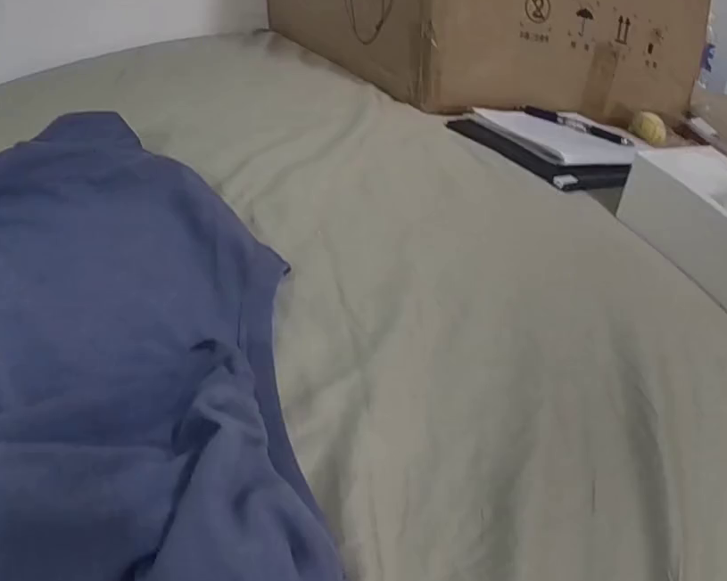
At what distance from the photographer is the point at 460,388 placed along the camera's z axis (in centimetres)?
25.2

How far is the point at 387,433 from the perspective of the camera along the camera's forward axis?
224mm

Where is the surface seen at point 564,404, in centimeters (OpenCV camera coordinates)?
(10.7, 5.1, 25.5)

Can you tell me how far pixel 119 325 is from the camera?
0.836 feet

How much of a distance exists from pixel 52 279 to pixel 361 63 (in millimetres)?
561

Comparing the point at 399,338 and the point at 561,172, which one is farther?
the point at 561,172

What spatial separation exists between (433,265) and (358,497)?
0.174 metres

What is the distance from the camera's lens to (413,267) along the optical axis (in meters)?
0.327

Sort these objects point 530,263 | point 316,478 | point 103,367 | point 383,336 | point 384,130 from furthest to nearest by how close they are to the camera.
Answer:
point 384,130, point 530,263, point 383,336, point 103,367, point 316,478

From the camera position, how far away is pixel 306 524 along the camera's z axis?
171 millimetres

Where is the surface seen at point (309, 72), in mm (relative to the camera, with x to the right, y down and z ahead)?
(-55, -307, 691)

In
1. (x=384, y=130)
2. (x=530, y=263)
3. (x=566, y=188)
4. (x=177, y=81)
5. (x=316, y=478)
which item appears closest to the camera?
(x=316, y=478)

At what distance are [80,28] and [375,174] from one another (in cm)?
79.7

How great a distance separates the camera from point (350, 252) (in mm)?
331

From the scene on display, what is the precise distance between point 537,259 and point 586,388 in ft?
0.374

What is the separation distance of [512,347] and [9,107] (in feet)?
2.490

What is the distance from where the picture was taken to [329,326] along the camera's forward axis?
0.275 meters

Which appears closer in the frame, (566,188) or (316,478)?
(316,478)

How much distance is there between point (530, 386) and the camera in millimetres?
261

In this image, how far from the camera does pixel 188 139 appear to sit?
47.1 cm

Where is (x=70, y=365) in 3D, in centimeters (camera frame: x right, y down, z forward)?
(-14.8, 3.5, 22.7)

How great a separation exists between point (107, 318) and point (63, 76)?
731 millimetres
